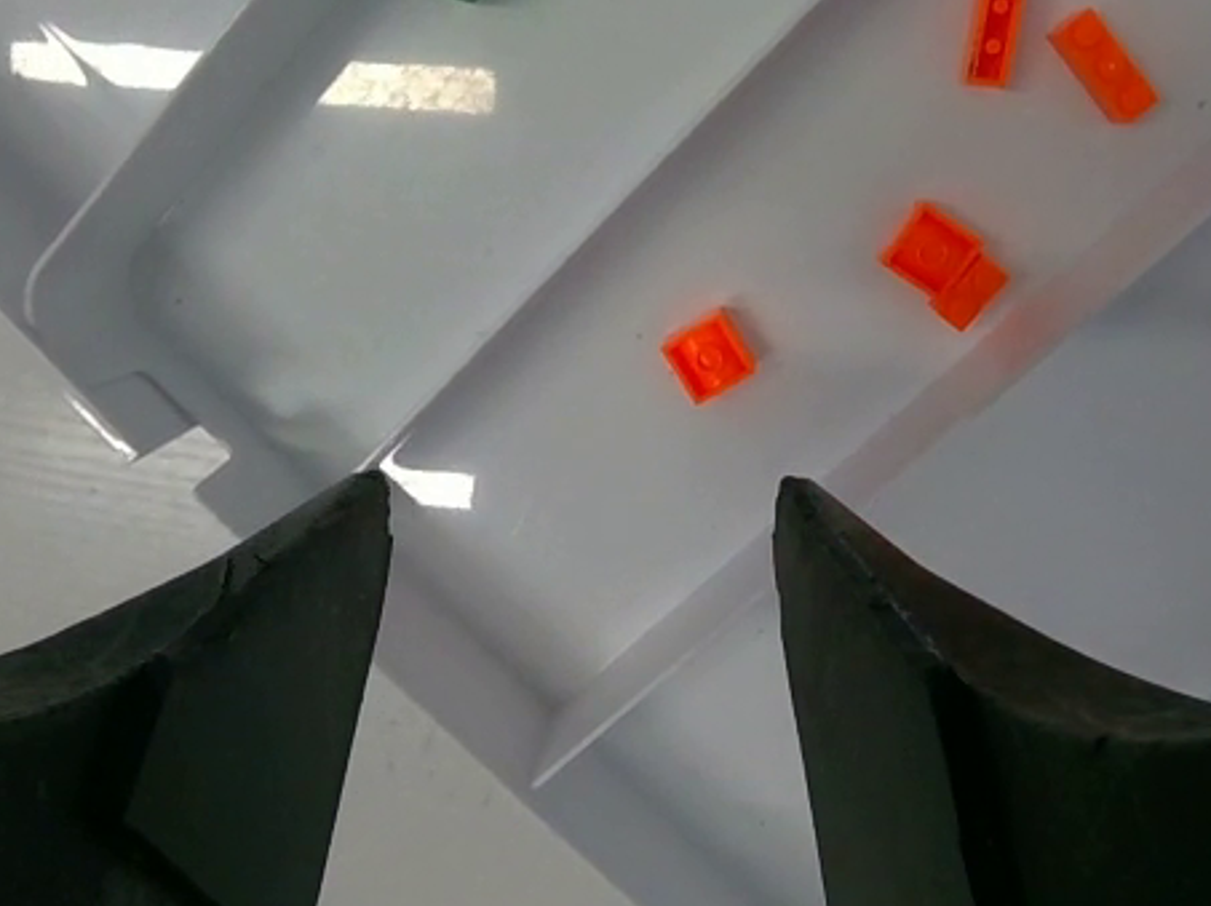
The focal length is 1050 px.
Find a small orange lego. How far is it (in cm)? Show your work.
Pixel: (709, 354)
Edges: (693, 327), (730, 389)
Span in pixels = √((730 − 693)² + (389 − 327)²) = 72 px
Actual span ≈ 1.6 cm
Distance from the camera = focal length × actual span ÷ span in pixels = 1050 × 1.6 ÷ 72 = 23.3 cm
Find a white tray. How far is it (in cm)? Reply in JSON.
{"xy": [145, 33], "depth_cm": 24.7}
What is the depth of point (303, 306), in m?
0.256
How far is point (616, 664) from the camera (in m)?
0.263
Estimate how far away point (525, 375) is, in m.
0.252
